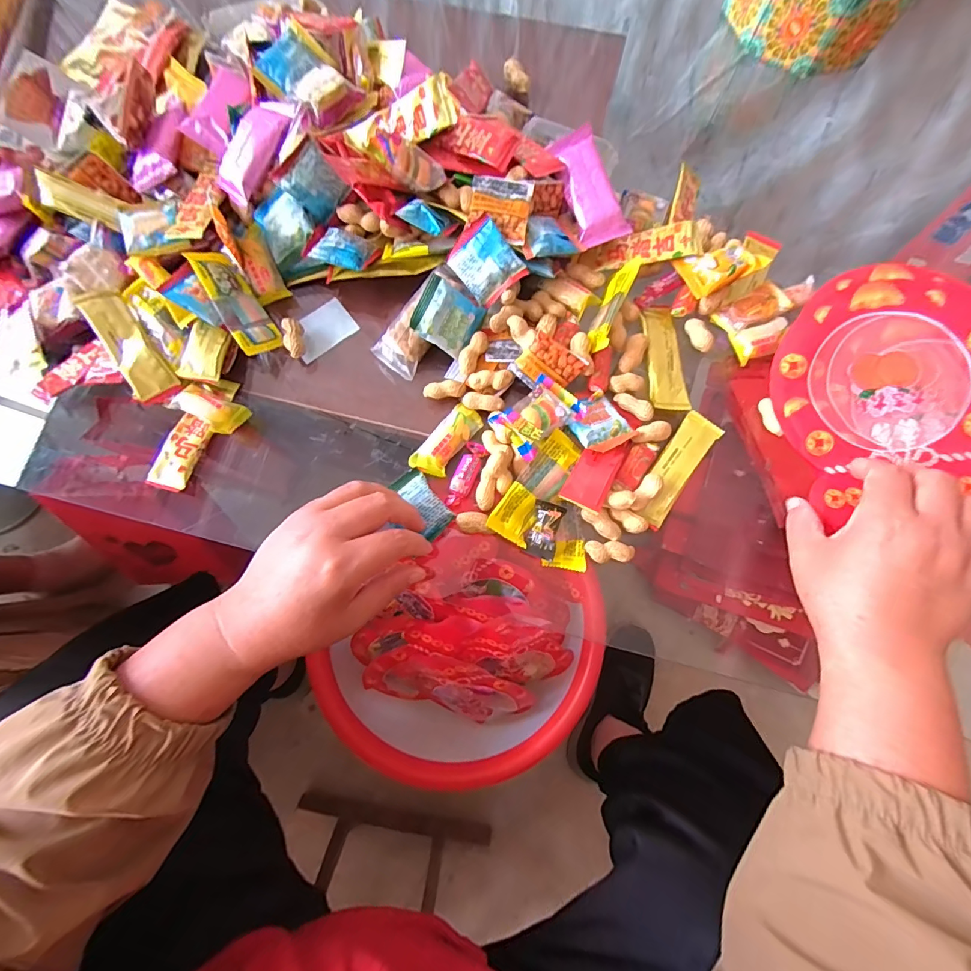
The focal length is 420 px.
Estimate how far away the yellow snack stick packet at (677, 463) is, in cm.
35.1
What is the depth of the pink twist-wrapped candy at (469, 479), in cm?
35.0
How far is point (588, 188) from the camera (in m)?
0.359
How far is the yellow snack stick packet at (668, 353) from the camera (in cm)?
37.4
